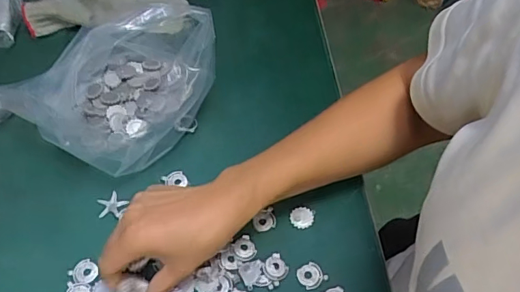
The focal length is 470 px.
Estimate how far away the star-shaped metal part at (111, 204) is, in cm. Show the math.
Endpoints: (96, 201), (129, 201)
Real size ≈ 3.1 cm
Size in pixels = 129 - 96 = 33 px
Depth = focal length * real size / size in pixels = 470 * 3.1 / 33 = 44.2 cm
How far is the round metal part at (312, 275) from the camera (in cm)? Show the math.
Endpoints: (301, 266), (318, 287)
Real size ≈ 2.3 cm
Size in pixels = sqrt((318 - 301)^2 + (287 - 266)^2) = 27 px
Depth = focal length * real size / size in pixels = 470 * 2.3 / 27 = 40.0 cm
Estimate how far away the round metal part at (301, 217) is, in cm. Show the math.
Endpoints: (289, 218), (314, 218)
Real size ≈ 2.3 cm
Size in pixels = 314 - 289 = 25 px
Depth = focal length * real size / size in pixels = 470 * 2.3 / 25 = 43.2 cm
